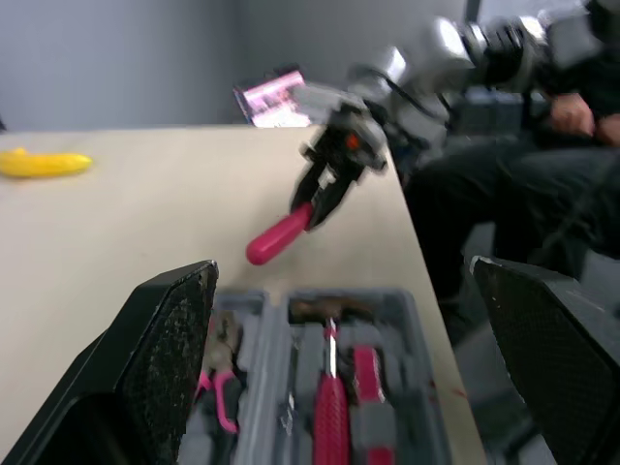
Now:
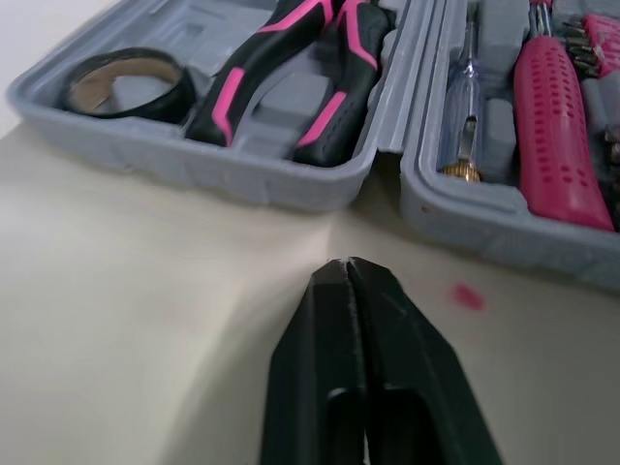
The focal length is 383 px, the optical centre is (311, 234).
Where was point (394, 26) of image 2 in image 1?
[245, 385]
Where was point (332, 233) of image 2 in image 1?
out of view
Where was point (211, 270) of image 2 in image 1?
out of view
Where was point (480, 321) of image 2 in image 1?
out of view
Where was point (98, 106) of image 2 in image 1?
out of view
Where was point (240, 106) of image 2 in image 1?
out of view
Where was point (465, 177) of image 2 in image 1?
out of view
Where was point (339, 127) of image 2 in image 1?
out of view
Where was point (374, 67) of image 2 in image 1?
[233, 433]
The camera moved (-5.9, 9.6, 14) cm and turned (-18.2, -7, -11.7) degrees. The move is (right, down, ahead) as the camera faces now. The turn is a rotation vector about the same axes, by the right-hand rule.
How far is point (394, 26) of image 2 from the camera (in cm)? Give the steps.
Same point in image 1: (245, 385)
Lens distortion: small
Without the rotation = (245, 385) rotated by (18.2, 7, 11.7) degrees = (280, 245)
Parallax in y = 245 - 26 = 219 px
Pixels from centre = 245 - 234 = 11 px
Depth = (focal length * move down - pixels from centre * move ahead) / parallax = (383 * 9.6 - 11 * 14) / 219 = (3676.8 - 154) / 219 = 3522.8 / 219 = 16.1 cm
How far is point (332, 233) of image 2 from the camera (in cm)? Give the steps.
Same point in image 1: out of view, so can't triangulate
Estimated depth ≈ 11.4 cm
